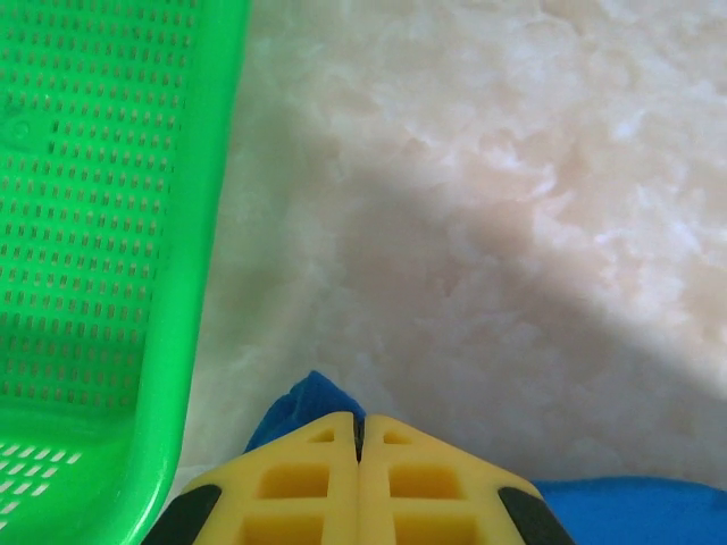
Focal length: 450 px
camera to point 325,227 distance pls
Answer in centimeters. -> 24.8 centimeters
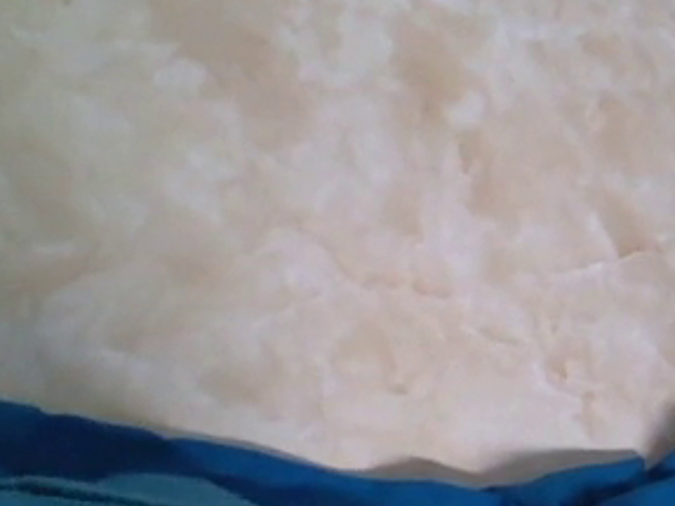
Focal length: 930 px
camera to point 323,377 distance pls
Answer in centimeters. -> 34.9 centimeters
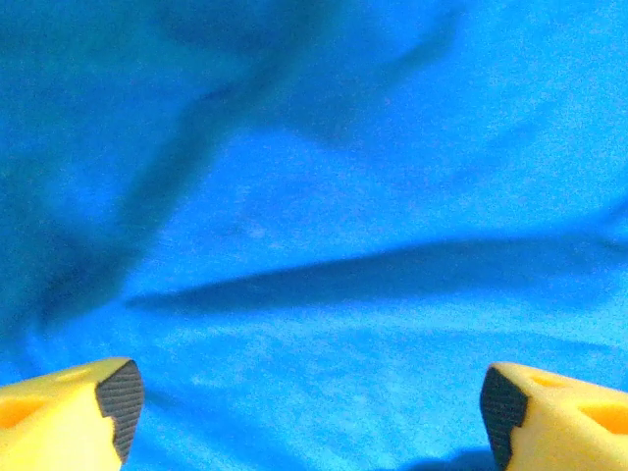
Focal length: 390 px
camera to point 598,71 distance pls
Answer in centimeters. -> 17.2 centimeters
